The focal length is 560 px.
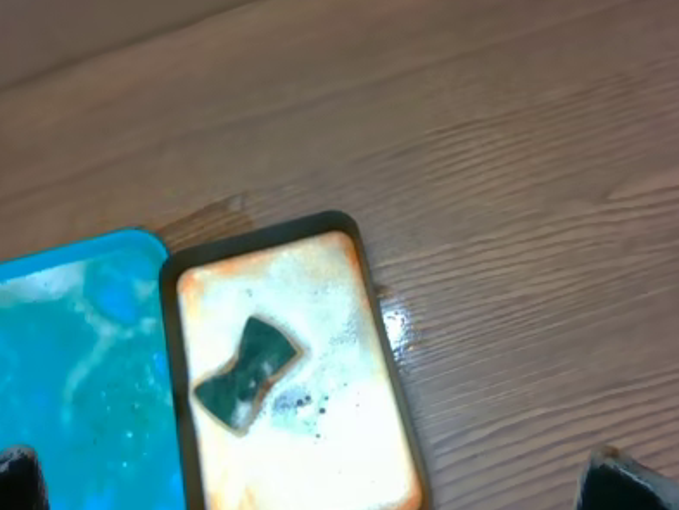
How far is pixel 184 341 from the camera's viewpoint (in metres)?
0.50

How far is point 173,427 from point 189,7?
1.585 ft

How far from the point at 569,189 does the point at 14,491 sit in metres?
0.53

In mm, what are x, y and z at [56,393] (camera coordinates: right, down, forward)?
(-265, 129, 505)

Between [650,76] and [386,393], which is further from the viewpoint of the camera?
[650,76]

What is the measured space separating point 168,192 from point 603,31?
485mm

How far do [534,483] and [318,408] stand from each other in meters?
0.18

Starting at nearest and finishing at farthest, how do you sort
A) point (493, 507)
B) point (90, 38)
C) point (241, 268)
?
1. point (493, 507)
2. point (241, 268)
3. point (90, 38)

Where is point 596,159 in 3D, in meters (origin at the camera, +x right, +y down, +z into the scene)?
(0.243, -0.090, 0.545)

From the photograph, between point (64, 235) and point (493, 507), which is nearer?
point (493, 507)

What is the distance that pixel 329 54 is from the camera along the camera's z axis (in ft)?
2.08

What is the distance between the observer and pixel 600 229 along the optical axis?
516mm

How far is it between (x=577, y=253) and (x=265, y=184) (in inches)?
11.96

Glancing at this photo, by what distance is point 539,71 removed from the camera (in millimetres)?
593

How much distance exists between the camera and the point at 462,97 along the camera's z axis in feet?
1.94

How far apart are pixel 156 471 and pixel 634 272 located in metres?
0.45

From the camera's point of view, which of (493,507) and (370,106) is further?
(370,106)

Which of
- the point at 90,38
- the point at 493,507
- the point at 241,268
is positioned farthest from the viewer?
the point at 90,38

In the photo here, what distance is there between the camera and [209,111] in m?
0.62

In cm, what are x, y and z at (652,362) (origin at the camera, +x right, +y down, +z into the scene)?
(25.4, 8.7, 46.5)

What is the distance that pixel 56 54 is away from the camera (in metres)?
0.66

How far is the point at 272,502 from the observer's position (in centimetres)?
44.5

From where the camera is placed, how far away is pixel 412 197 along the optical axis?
550 mm
